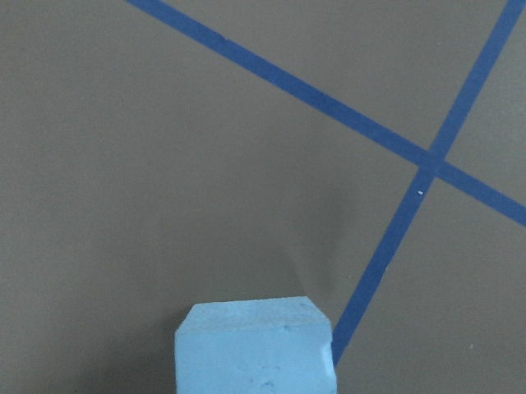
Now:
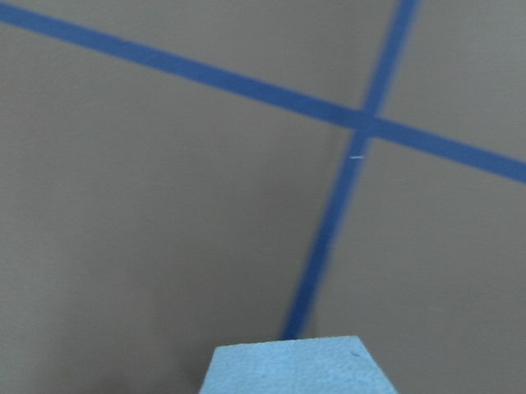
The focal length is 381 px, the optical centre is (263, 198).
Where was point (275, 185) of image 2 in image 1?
[340, 203]
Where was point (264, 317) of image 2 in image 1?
hidden
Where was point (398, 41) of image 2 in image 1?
[472, 96]
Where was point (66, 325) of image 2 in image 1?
[112, 297]
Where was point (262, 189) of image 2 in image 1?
[327, 204]
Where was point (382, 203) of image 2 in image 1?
[433, 239]
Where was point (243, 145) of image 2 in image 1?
[317, 160]
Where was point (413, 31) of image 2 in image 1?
[487, 91]
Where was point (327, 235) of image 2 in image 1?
[378, 258]
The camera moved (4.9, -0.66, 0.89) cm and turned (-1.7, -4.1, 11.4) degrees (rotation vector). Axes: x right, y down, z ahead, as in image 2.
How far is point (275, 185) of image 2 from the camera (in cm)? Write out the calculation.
Match in image 1: (340, 203)
Lens distortion: small
With the camera's turn undone = (340, 203) rotated by (1.7, 4.1, -11.4) degrees = (367, 173)
Disparity in x = 367 - 275 = 92 px
Pixels from centre = 367 - 263 = 104 px
Depth = (focal length · move right - pixels from centre · move ahead) / disparity = (381 · 4.9 - 104 · 0.89) / 92 = (1866.9 - 92.56) / 92 = 1774.34 / 92 = 19.3 cm
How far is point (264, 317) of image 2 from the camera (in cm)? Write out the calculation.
Match in image 1: hidden, so can't triangulate
Depth ≈ 19.4 cm
